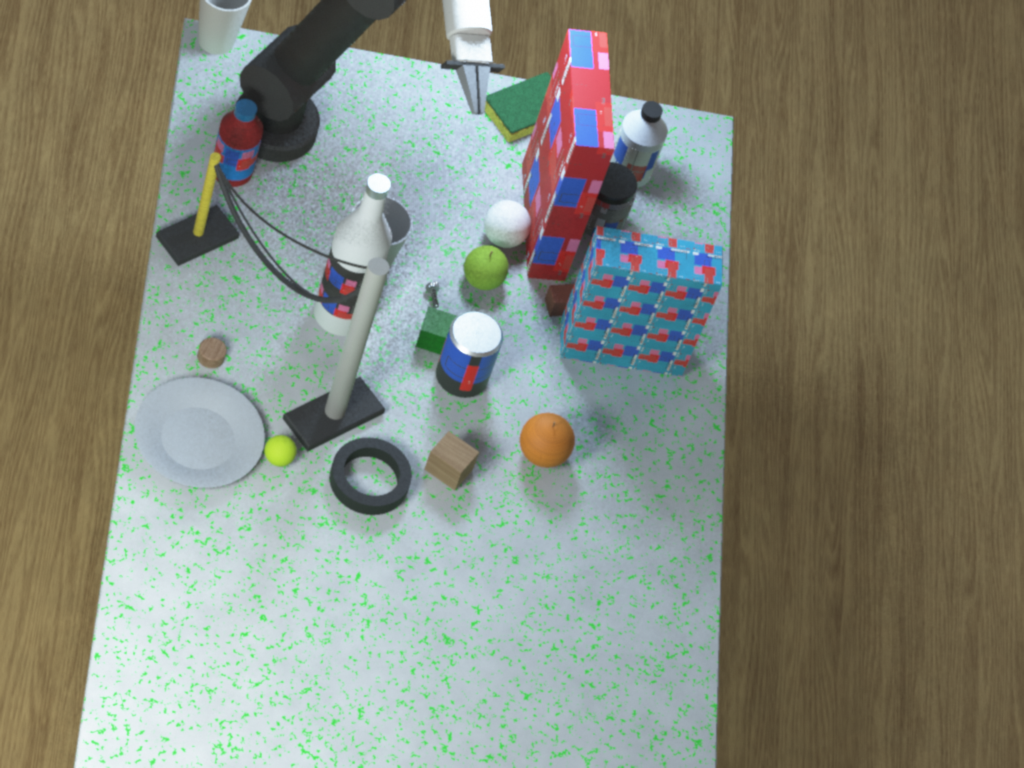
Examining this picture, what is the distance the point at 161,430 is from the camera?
181.88 inches

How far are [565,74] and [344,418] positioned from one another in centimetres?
56.2

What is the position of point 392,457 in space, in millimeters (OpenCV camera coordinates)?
(-160, 99, 4649)

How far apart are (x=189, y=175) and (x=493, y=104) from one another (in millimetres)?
466

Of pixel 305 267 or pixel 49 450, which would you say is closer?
pixel 305 267

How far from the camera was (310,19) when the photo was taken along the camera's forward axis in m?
4.70

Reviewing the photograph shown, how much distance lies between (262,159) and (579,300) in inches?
20.47

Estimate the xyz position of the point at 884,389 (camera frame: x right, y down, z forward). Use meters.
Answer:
(0.618, 0.009, 5.752)

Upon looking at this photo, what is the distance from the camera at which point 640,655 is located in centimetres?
458.5

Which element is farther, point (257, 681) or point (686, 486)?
point (686, 486)

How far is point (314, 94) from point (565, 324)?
522 millimetres

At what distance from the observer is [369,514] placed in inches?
181.78

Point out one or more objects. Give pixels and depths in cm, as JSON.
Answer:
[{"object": "block", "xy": [434, 330], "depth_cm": 475.7}, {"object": "plate", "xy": [199, 432], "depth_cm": 463.1}]

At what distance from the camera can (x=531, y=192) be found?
16.124 ft

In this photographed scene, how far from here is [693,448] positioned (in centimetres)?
478.9

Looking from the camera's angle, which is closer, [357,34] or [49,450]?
[357,34]

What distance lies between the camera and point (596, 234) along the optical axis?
15.345ft

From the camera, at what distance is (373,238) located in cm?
460.7
